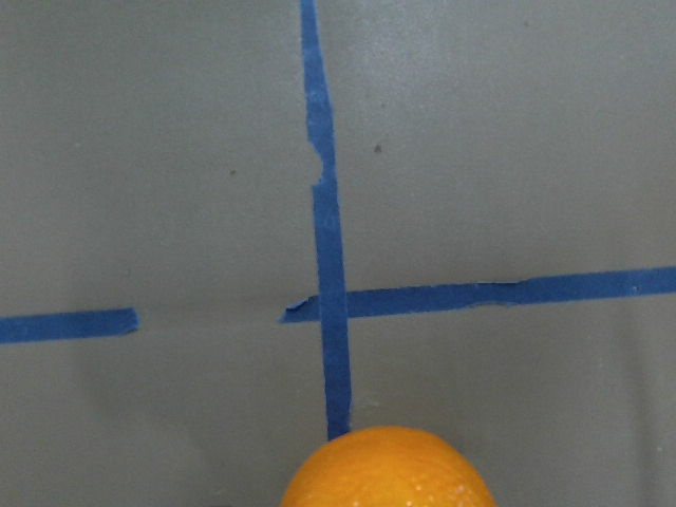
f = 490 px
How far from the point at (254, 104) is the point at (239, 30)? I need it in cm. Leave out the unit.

2.9

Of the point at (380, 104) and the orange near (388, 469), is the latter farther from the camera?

no

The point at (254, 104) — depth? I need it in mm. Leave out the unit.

182

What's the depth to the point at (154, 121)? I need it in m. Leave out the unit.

0.182

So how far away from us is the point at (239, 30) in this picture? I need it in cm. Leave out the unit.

18.3

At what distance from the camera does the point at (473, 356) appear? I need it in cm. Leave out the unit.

17.8

